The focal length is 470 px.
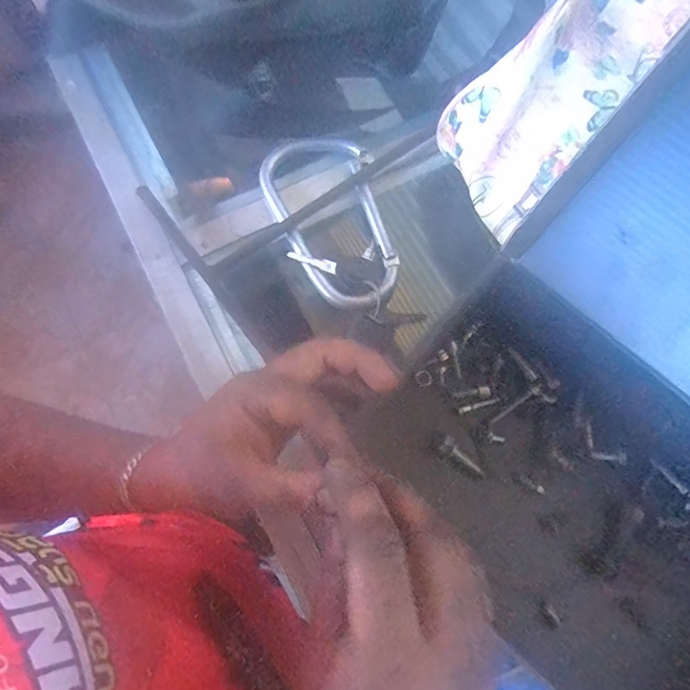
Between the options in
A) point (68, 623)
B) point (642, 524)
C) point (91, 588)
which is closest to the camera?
point (68, 623)

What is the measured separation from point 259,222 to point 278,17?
0.538 feet

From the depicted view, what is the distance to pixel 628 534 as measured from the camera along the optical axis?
1.019ft

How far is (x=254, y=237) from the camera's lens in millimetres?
374

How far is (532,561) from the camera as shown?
1.030 ft

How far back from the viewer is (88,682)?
0.22 metres

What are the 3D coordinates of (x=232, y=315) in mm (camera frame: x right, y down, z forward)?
(-86, -23, 360)

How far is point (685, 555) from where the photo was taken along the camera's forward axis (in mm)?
311

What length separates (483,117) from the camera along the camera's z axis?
31.1 cm

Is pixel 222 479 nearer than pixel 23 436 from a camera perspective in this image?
Yes

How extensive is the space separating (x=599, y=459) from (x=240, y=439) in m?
0.24

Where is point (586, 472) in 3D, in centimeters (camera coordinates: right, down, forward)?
(16.6, 8.8, 32.4)

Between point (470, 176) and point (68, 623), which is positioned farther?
point (470, 176)

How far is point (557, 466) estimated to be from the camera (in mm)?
327

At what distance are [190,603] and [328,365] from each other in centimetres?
19.9

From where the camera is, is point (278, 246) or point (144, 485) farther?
point (278, 246)

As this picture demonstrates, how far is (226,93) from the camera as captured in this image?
38.9 cm

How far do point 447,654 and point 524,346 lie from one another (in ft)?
0.74

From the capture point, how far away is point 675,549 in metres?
0.31

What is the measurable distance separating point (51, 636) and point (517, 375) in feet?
1.01

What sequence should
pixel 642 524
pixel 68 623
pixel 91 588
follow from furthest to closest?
pixel 642 524 → pixel 91 588 → pixel 68 623

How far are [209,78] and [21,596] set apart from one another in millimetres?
375

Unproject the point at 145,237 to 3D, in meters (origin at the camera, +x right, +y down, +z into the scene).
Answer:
(-0.155, -0.083, 0.368)
